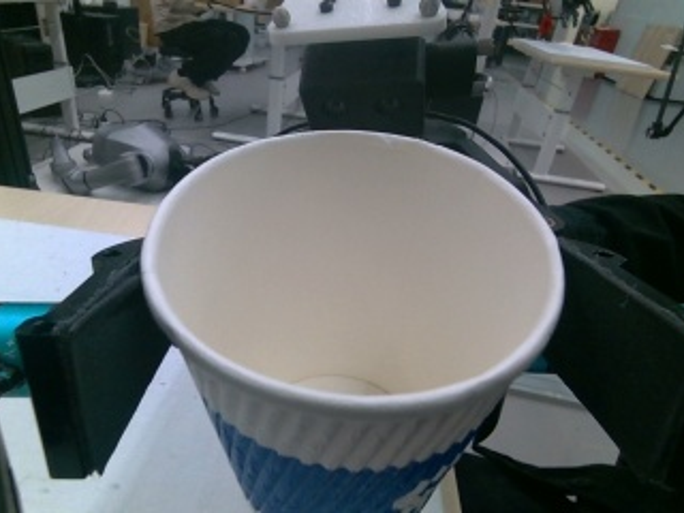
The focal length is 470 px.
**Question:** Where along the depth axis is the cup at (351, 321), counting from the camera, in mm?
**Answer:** 123 millimetres

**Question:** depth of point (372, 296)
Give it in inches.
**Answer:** 4.5 inches

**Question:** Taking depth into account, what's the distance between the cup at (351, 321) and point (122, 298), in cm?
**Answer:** 6.3 centimetres

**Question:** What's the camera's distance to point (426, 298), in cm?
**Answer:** 10.5 centimetres

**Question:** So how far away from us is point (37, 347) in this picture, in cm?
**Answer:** 6.0 centimetres

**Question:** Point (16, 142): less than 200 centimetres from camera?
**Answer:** yes

